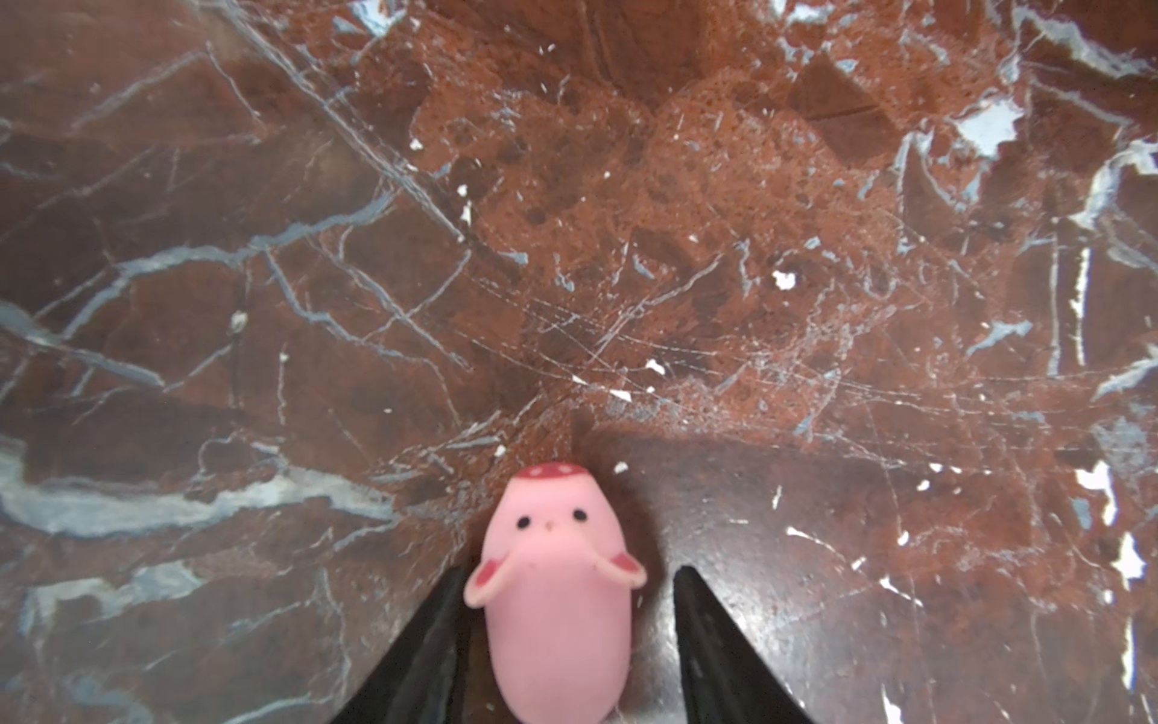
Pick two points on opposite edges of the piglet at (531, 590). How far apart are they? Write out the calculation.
Real size ≈ 3.2 cm
Edge pixels: (469, 578), (631, 610)
Size in pixels = √((631 − 469)² + (610 − 578)²) = 165 px
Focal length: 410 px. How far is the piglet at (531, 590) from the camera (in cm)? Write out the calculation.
Distance = focal length × real size / size in pixels = 410 × 3.2 / 165 = 8.0 cm
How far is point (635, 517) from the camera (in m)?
0.104
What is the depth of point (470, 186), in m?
0.104
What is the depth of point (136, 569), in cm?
9.3
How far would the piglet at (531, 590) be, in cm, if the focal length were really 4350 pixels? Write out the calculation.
Distance = focal length × real size / size in pixels = 4350 × 3.2 / 165 = 84.4 cm
